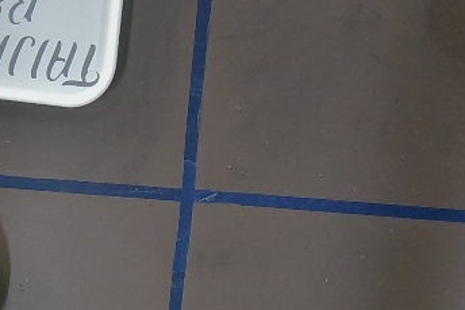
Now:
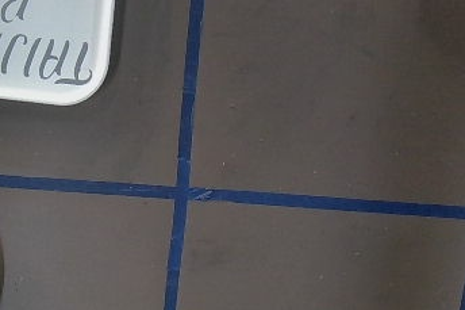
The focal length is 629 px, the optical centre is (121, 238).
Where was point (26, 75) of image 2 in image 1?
[33, 76]
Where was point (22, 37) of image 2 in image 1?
[30, 39]
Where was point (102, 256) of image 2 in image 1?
[107, 257]
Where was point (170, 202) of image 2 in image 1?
[176, 204]
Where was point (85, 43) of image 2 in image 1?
[93, 46]
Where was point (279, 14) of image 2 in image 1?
[285, 17]
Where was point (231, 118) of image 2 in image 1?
[238, 121]
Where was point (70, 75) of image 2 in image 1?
[77, 77]
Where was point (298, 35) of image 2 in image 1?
[304, 39]
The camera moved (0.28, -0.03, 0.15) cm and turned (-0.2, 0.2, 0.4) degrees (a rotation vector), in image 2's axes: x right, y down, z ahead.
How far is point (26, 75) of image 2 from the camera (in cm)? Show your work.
Same point in image 1: (33, 76)
Lens distortion: small
Without the rotation = (33, 76) rotated by (0.2, -0.2, -0.4) degrees = (30, 74)
Shift in x = 30 − 26 = 4 px, too small to triangulate
Depth by eye ≈ 47.3 cm
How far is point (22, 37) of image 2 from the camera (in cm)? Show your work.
Same point in image 1: (30, 39)
Lens distortion: small
Without the rotation = (30, 39) rotated by (0.2, -0.2, -0.4) degrees = (26, 37)
Shift in x = 26 − 22 = 4 px, too small to triangulate
Depth by eye ≈ 46.8 cm
